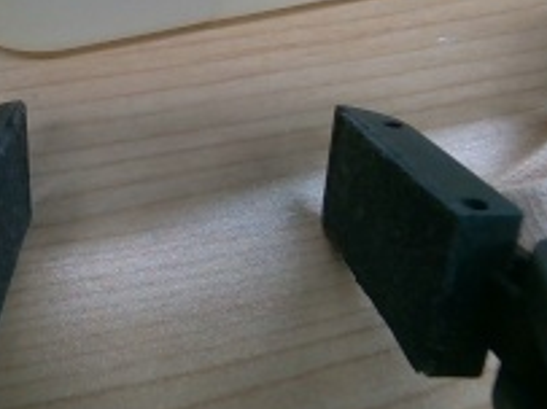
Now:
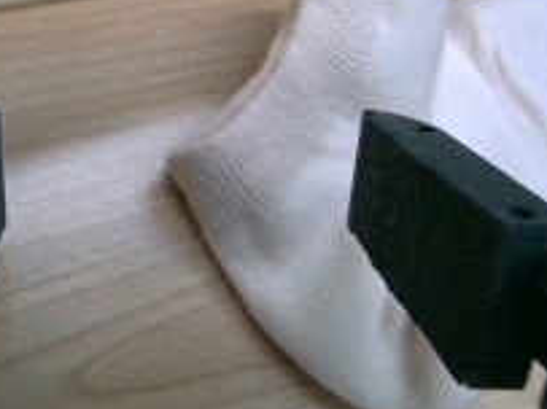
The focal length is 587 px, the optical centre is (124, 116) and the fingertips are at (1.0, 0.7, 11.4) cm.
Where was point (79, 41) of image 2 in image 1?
[349, 51]
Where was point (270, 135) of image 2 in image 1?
out of view
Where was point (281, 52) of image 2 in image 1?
out of view
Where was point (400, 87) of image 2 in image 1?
out of view
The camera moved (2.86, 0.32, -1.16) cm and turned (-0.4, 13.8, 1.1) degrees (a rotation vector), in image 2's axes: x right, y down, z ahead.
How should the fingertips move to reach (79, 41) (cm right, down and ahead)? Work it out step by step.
Match in image 1: (349, 51)
Lens distortion: small
Corrected for the turn = (349, 51) rotated by (0.4, -13.8, -1.1) degrees = (197, 48)
Disparity in x = 197 - 79 = 118 px
Pixels from centre = 197 - 124 = 73 px
Depth = (focal length · move right - pixels from centre · move ahead) / disparity = (587 · 2.86 - 73 · (-1.16)) / 118 = (1678.82 - (-84.68)) / 118 = 1763.5 / 118 = 14.9 cm
Right of the camera = (x - centre x) · depth / focal length = (79 - 124) · 14.9 / 587 = -1.1 cm
Down from the camera = (y - centre y) · depth / focal length = (41 - 116) · 14.9 / 587 = -1.9 cm
From the fingertips = (right, down, depth) - fingertips = (-1.1, -1.9, 14.9) - (1.0, 0.7, 11.4) = (-2.1, -2.6, 3.5) cm
Would the fingertips close on that exact spot? no
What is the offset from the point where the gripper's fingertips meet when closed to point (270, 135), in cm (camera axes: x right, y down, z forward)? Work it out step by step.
Match in image 1: out of view, so can't triangulate
Estimated depth ≈ 12.6 cm
Right of the camera = (x - centre x) · depth / focal length = (270 - 124) · 12.6 / 587 = 3.1 cm
Down from the camera = (y - centre y) · depth / focal length = (135 - 116) · 12.6 / 587 = 0.4 cm
From the fingertips = (right, down, depth) - fingertips = (3.1, 0.4, 12.6) - (1.0, 0.7, 11.4) = (2.1, -0.3, 1.2) cm
Would the fingertips close on that exact spot? maybe
